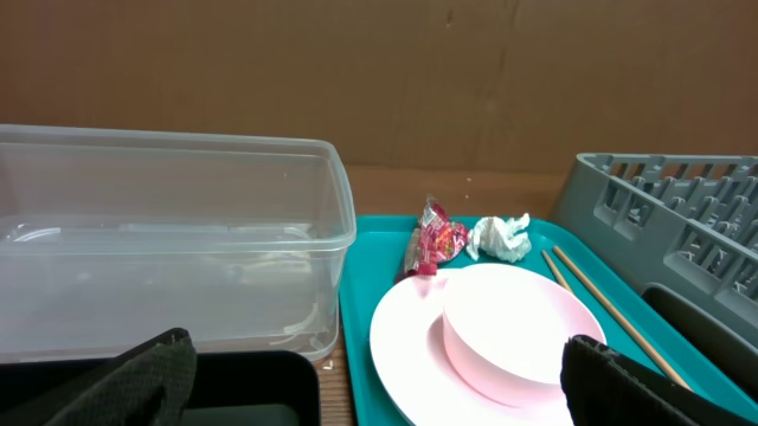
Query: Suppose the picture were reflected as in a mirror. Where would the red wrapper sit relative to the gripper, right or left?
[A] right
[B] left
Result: [B]
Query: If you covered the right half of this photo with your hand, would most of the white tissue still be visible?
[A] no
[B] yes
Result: [A]
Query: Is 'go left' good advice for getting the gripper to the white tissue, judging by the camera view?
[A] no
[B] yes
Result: [A]
